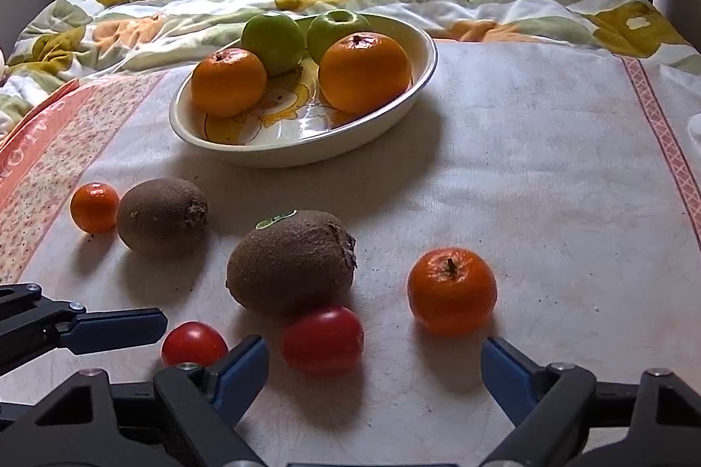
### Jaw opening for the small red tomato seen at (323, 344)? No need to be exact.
36 mm

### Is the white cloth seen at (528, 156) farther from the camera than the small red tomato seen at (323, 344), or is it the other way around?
the white cloth

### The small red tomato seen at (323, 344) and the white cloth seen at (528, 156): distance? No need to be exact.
173 mm

